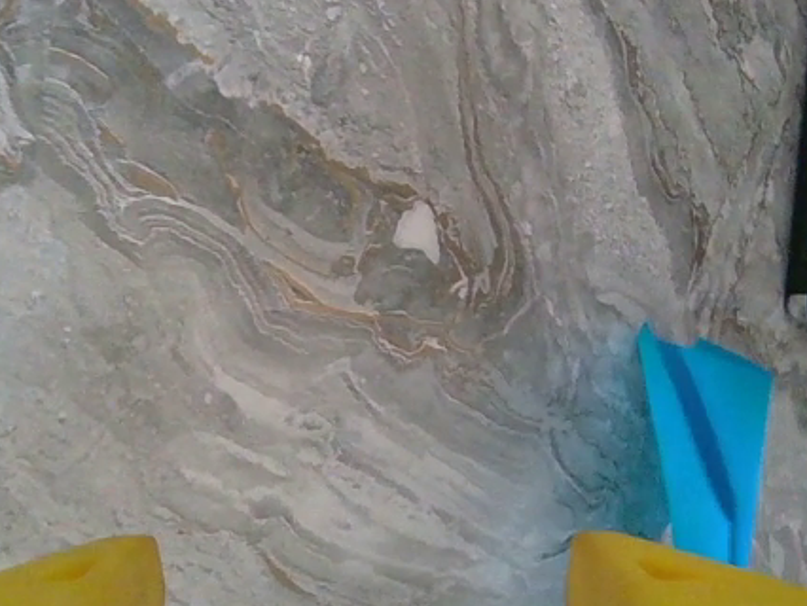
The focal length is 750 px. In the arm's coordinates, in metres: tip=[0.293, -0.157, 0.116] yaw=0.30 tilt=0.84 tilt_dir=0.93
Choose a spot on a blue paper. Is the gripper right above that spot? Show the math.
Blue paper: pixel (703, 438)
Where the gripper would land: (64, 453)
Offset right in the picture ≈ 0.259 m
Offset up in the picture ≈ -0.023 m (measured parallel to the ground, though from here the point appears above the landing spot)
Picture right, in the arm's axes = (cos(yaw), sin(yaw)) = (cos(0.30), sin(0.30)) = (0.955, 0.296)
Picture up, in the arm's axes = (-sin(yaw), cos(yaw)) = (-0.296, 0.955)
Move = offset right × picture right + offset up × picture up = 0.259 × (0.955, 0.296) + (-0.023) × (-0.296, 0.955) = (0.254, 0.055) m
Goal = tip + move = (0.293, -0.157) + (0.254, 0.055) = (0.547, -0.102) m
Length of the move = √(0.254² + 0.055²) = 0.260 m
Lined up (within 0.02 m)? 0.260 ≥ 0.02, so no
